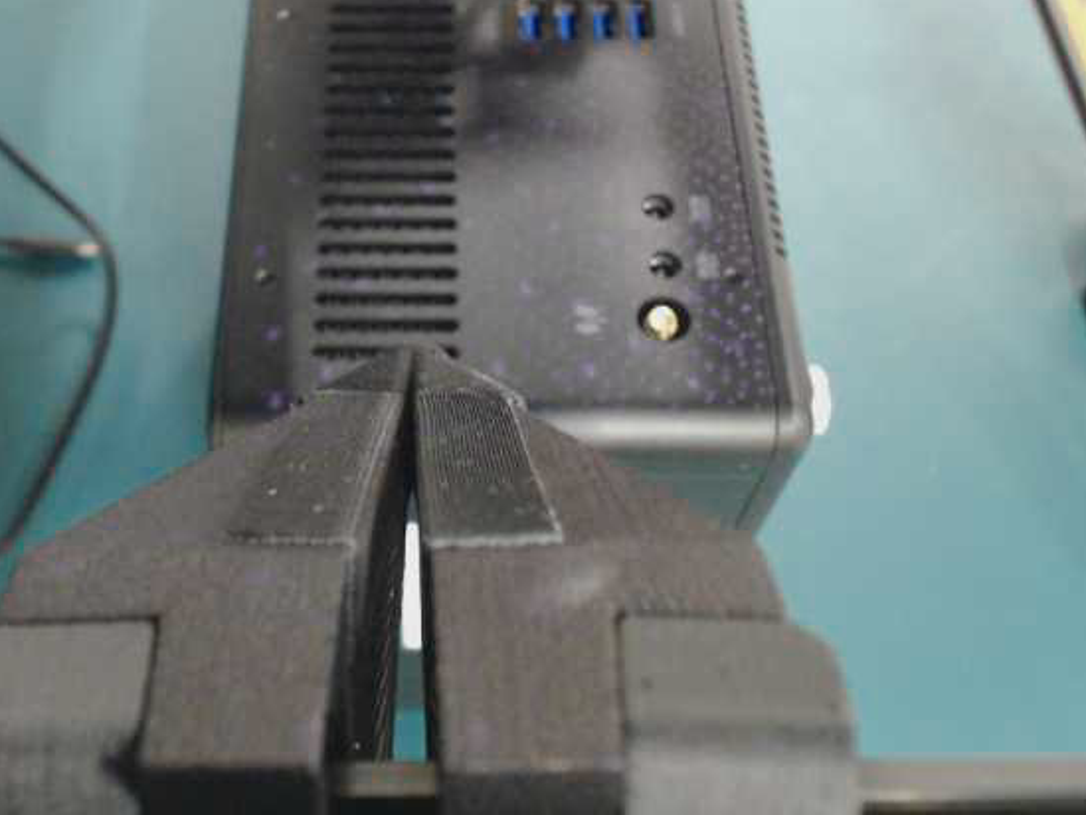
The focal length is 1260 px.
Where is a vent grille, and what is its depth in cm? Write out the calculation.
Pixel: (390, 153)
Opposite edges: (325, 114), (453, 114)
Size in the image = 453 - 325 = 128 px
True size ~ 3.1 cm
Distance = focal length * true size / size in the image = 1260 * 3.1 / 128 = 30.5 cm
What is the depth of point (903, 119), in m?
0.595
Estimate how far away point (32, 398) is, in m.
0.484
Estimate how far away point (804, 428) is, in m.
0.268
